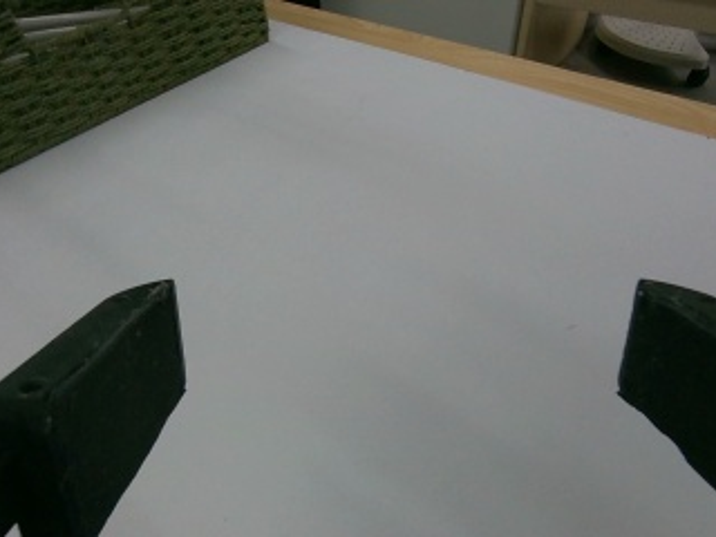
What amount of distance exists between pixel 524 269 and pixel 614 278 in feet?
0.155

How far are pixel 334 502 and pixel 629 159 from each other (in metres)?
0.299

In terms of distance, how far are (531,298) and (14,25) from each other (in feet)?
1.287

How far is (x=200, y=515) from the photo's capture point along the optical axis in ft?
0.631

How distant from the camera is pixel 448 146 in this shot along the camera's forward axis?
36.2cm

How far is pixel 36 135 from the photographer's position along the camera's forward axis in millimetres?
380

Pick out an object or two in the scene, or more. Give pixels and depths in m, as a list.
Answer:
- basket (19, 90): 0.358 m
- table (421, 258): 0.285 m

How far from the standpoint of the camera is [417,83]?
43.2 cm

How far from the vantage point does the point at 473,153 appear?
1.163 ft

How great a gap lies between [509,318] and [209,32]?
0.391m

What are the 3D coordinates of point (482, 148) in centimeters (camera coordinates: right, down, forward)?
(9.2, -8.8, 35.8)

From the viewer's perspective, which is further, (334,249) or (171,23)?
(171,23)

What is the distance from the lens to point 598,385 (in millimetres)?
222

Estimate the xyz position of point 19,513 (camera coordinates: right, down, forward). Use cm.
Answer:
(-4.3, 3.1, 6.1)

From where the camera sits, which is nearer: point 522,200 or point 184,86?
point 522,200

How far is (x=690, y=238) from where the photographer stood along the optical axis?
0.283m

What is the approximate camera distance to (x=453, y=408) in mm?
219

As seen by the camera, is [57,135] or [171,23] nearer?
[57,135]
